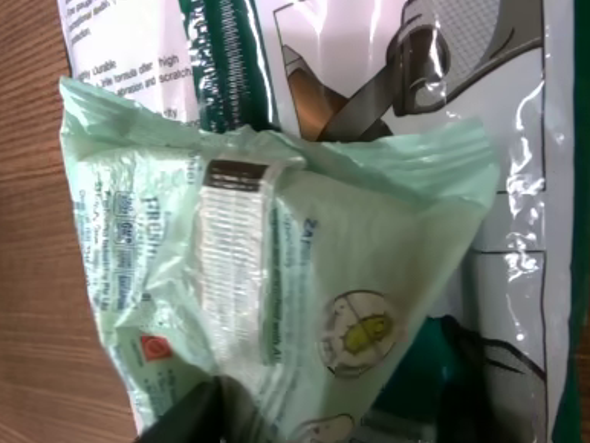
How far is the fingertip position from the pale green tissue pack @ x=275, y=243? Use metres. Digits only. 0.040
